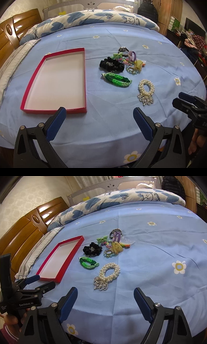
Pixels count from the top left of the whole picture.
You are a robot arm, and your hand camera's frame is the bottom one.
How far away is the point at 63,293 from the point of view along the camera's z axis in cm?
22.2

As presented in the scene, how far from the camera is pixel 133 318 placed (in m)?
0.120

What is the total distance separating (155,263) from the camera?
0.192m

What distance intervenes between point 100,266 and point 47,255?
478 millimetres

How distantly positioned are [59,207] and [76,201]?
422mm

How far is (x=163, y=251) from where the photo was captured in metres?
0.210

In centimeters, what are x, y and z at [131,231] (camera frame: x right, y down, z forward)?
(12.6, -13.1, 34.5)

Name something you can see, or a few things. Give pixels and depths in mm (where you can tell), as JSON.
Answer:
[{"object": "black scrunchie", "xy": [92, 250], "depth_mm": 312}, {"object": "empty red box", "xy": [59, 260], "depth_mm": 384}, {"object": "brooch", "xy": [108, 274], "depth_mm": 220}, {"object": "green braided band", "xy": [89, 263]}, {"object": "wooden headboard", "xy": [23, 230]}, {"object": "blue-and-white quilt", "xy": [116, 198], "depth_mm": 716}]

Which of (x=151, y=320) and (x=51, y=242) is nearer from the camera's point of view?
(x=151, y=320)

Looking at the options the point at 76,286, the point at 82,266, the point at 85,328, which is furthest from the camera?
the point at 82,266

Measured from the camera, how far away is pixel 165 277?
153 mm

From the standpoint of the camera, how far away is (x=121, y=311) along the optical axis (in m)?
0.137

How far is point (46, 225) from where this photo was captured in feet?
3.294

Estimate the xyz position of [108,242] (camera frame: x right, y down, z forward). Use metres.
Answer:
(0.022, -0.072, 0.332)

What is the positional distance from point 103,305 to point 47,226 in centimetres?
141.7

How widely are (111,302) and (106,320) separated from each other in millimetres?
42

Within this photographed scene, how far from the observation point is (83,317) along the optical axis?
0.153 m

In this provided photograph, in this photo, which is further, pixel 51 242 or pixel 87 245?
pixel 51 242
